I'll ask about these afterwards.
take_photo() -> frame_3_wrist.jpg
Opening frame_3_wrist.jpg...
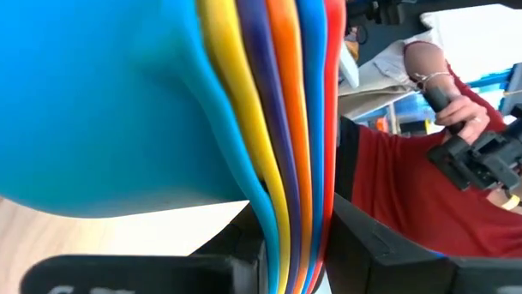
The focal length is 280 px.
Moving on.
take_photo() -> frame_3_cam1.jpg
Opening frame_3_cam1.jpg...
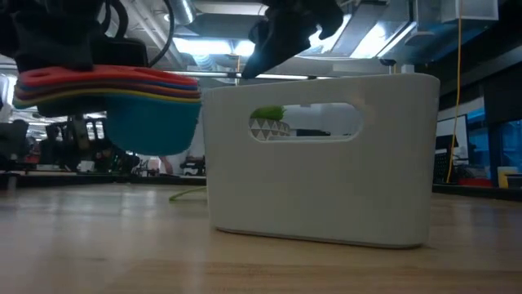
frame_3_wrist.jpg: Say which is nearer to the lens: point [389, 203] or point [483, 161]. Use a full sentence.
Of point [483, 161] and point [389, 203], the one nearer the lens is point [483, 161].
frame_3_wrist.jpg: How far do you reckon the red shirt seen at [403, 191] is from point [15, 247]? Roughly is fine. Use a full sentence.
distance from the red shirt seen at [403, 191] to point [15, 247] is roughly 0.72m
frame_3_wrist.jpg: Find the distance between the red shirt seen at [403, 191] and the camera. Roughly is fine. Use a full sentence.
The distance between the lens and the red shirt seen at [403, 191] is 0.67m.
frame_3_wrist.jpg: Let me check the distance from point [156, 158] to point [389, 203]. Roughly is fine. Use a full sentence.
The distance from point [156, 158] to point [389, 203] is 0.72m.
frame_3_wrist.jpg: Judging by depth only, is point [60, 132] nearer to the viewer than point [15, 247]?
yes
